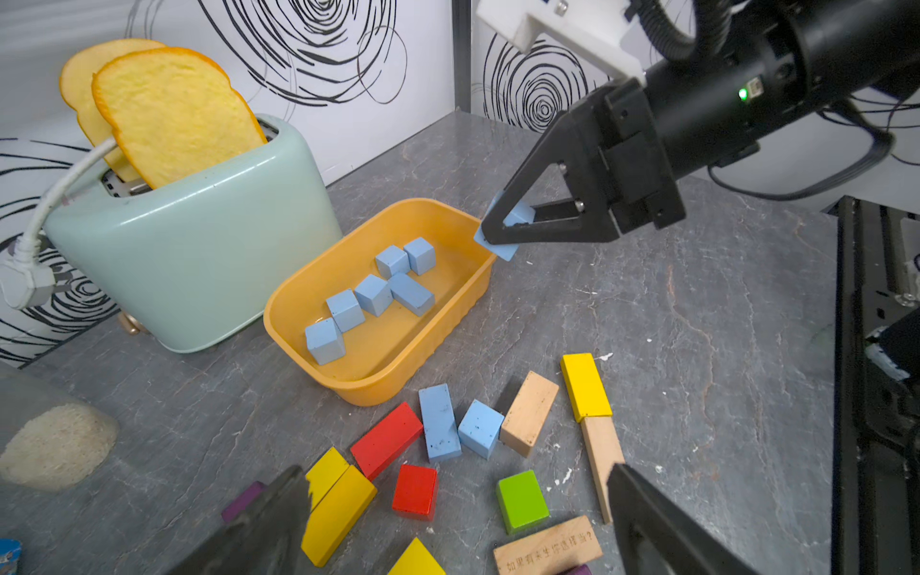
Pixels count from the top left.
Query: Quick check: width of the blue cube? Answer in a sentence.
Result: The blue cube has a width of 0.032 m.
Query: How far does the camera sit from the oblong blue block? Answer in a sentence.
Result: From the viewpoint of this photo, the oblong blue block is 0.290 m away.
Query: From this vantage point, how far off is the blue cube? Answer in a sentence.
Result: The camera depth at the blue cube is 0.271 m.
